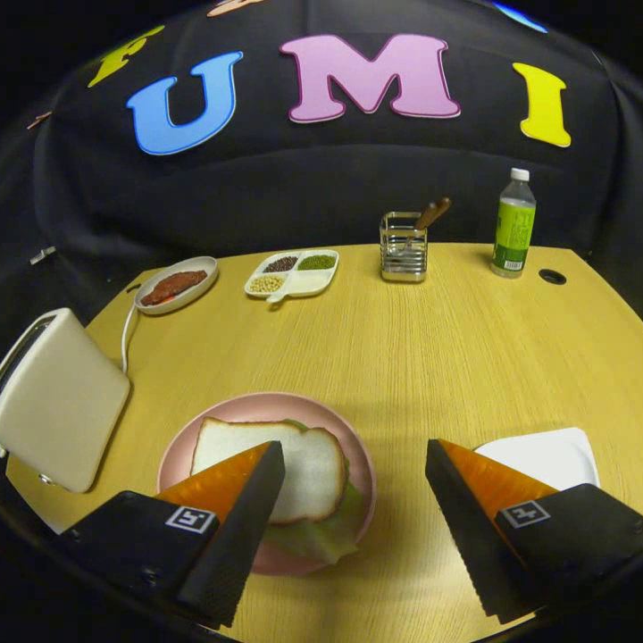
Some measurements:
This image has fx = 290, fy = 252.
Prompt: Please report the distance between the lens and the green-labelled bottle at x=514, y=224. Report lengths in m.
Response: That's 0.385 meters.

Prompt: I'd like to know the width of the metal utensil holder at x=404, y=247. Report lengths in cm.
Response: Probably around 7.6 centimeters.

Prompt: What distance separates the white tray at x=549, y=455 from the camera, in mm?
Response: Around 200 millimeters.

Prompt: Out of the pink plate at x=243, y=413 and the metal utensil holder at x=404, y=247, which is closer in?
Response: The pink plate, it seems.

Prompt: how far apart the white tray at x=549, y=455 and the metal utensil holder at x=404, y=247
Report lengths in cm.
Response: Best guess: 37.9 centimeters.

